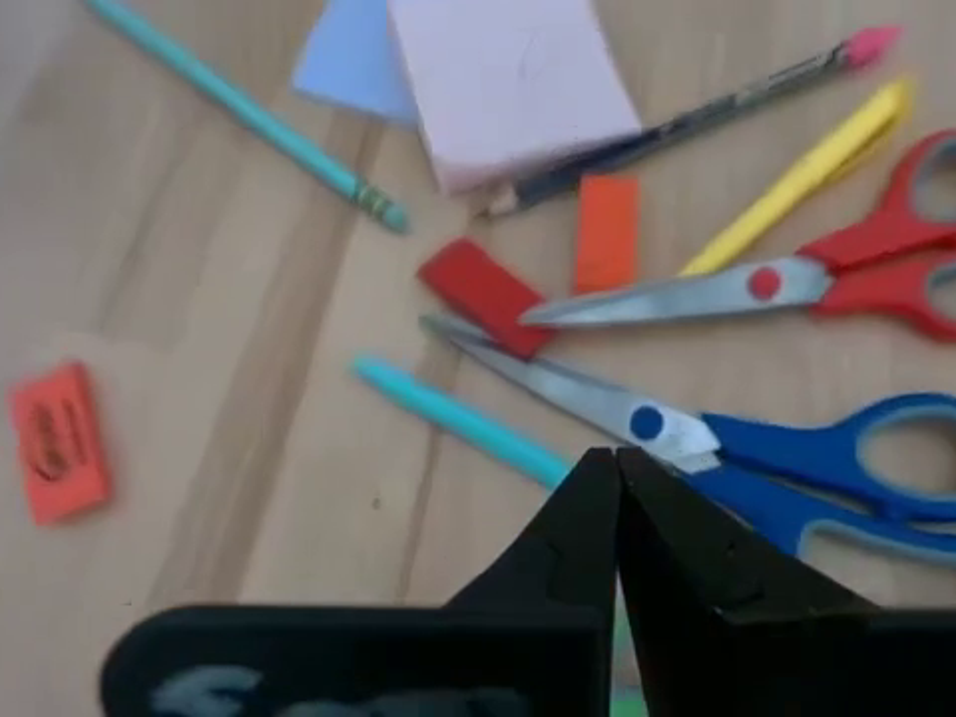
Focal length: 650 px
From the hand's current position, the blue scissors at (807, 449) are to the right.
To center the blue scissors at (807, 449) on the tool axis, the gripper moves 0.066 metres right and 0.036 metres down.
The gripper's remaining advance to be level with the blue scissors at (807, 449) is 0.074 metres.
